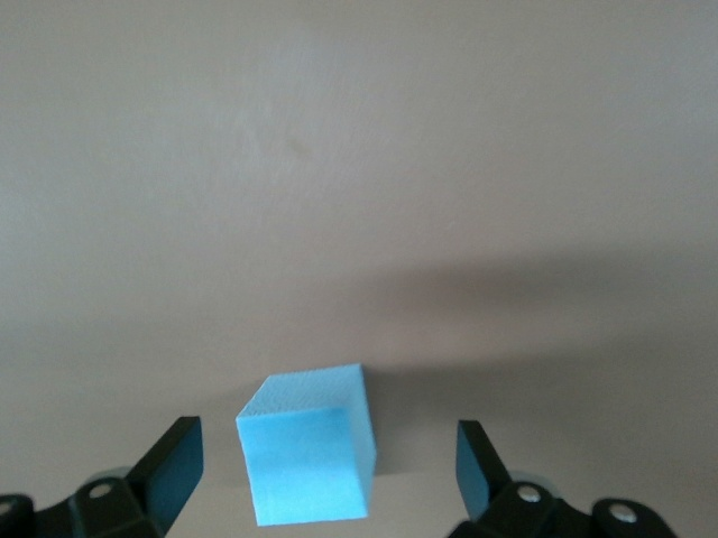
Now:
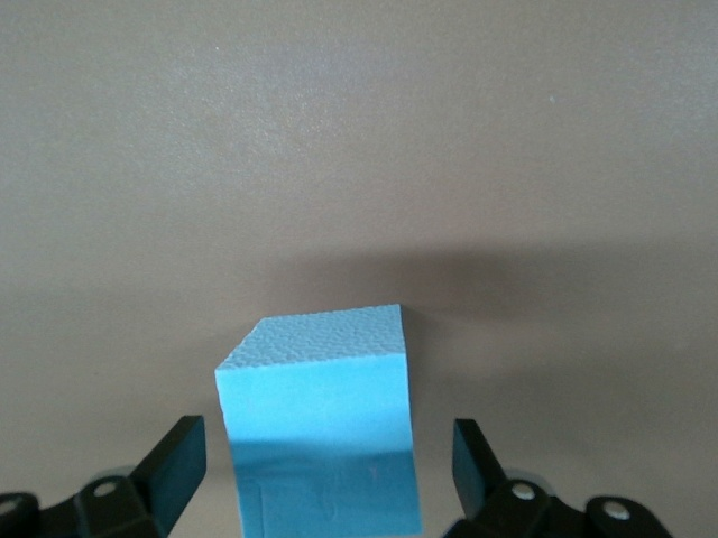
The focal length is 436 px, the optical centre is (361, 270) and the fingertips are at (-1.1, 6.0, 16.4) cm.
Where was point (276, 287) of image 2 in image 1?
[280, 338]
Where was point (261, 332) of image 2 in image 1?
[265, 387]
